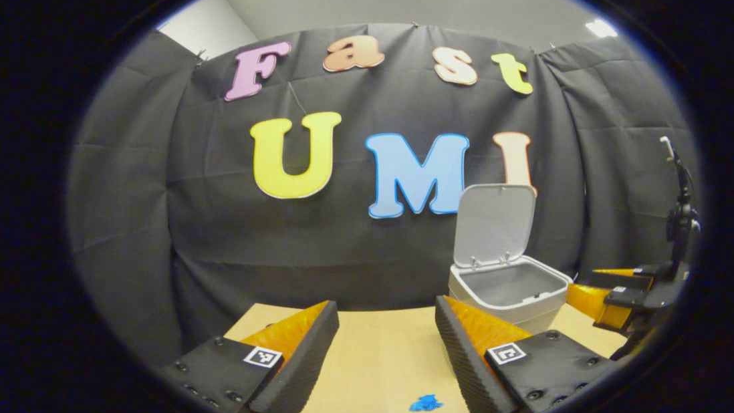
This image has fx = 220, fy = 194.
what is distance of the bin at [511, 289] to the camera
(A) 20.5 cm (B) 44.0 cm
(B)
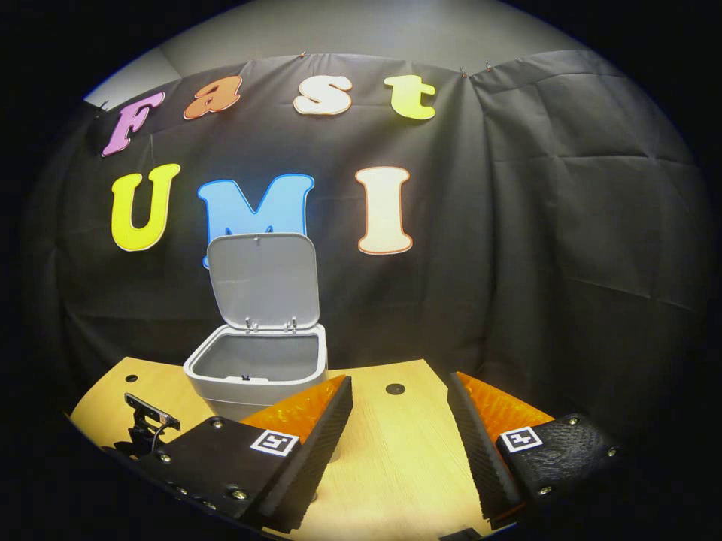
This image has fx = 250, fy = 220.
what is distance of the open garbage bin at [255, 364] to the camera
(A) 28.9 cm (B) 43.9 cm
(B)
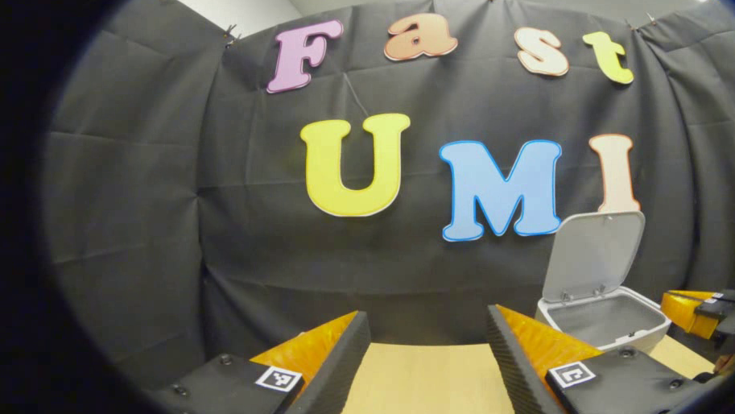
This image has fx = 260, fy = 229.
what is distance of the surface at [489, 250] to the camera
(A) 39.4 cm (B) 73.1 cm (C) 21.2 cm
(B)
